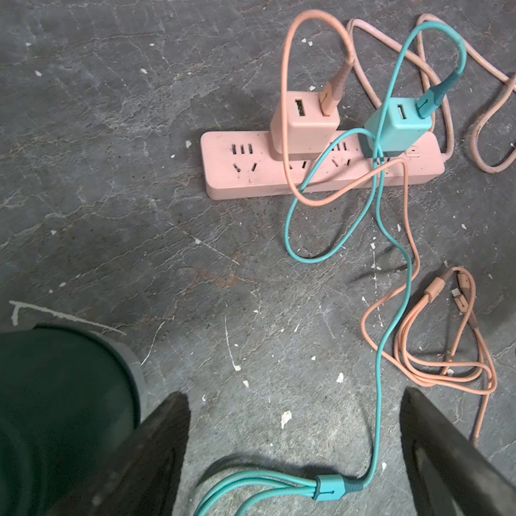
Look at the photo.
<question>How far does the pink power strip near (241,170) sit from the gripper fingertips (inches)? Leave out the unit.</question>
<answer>6.6</answer>
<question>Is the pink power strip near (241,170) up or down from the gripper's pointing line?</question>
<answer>up</answer>
